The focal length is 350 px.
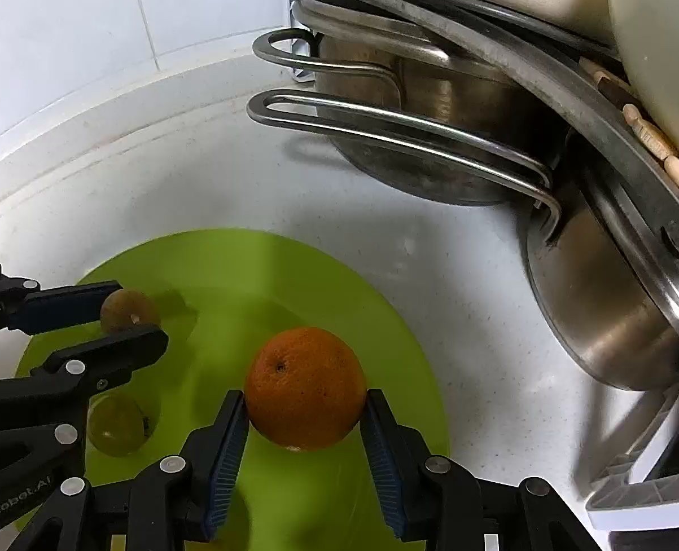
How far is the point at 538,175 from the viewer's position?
164 millimetres

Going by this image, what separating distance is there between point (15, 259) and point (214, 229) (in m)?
0.189

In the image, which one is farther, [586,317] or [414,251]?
[414,251]

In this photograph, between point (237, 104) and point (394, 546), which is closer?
point (394, 546)

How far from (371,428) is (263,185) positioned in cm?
17.9

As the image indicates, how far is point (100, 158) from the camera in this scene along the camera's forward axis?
0.248 meters

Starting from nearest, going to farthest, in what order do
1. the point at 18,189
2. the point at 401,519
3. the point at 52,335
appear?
the point at 401,519
the point at 52,335
the point at 18,189

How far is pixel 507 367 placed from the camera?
16.4 cm

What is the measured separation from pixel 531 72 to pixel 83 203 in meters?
0.295

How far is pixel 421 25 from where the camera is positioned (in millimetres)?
122

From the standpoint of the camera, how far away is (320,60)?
0.145 metres

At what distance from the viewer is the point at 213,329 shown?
0.528ft

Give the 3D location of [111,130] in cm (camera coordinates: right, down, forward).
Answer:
(-20.7, -14.2, 25.3)

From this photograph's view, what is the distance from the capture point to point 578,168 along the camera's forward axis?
0.457 feet

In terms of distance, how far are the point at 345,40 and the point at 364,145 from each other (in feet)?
0.241

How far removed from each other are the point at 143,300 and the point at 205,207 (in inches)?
3.83

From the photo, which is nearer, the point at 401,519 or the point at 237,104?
the point at 401,519

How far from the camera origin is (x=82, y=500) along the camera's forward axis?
4.8 cm

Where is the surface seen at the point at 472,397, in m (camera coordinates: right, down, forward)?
(0.066, 0.058, 0.154)

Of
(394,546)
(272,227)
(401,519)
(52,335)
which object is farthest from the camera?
(272,227)

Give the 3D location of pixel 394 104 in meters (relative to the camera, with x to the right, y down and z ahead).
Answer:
(0.031, -0.090, 0.166)

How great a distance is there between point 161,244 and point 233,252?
0.138ft

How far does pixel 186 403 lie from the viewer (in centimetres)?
14.1
